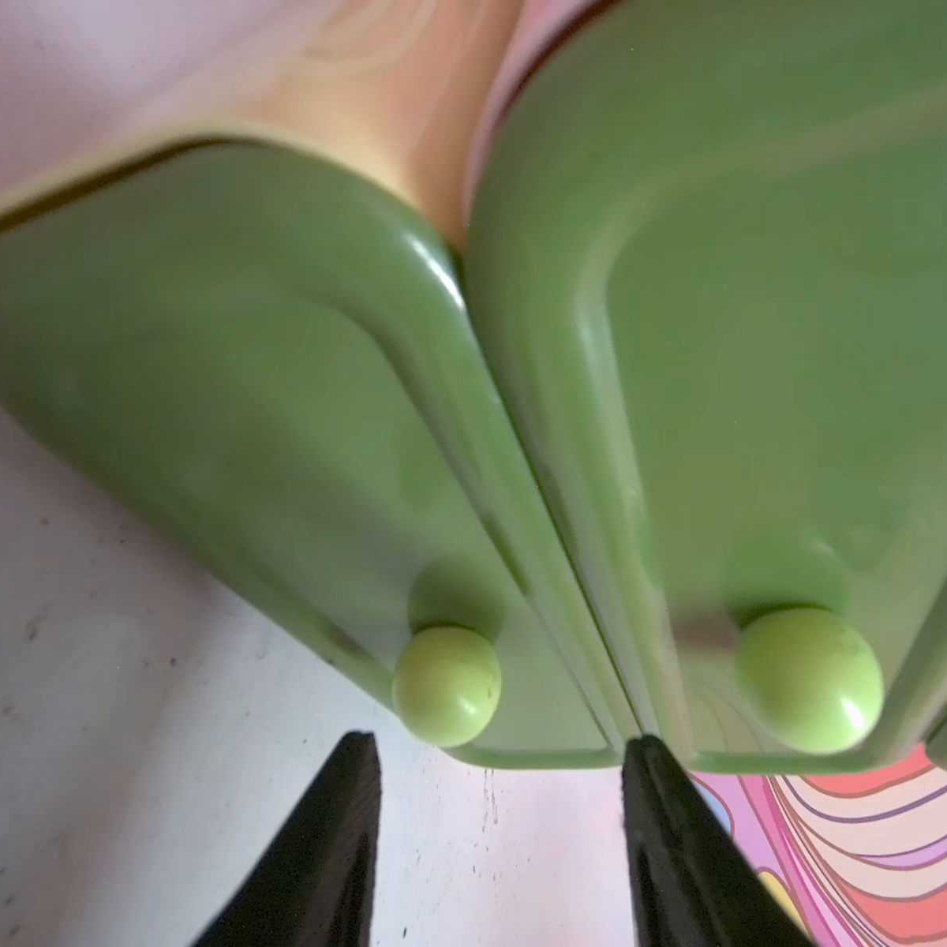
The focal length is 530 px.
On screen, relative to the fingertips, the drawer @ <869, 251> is higher.
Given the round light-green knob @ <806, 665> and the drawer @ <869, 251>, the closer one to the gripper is the round light-green knob.
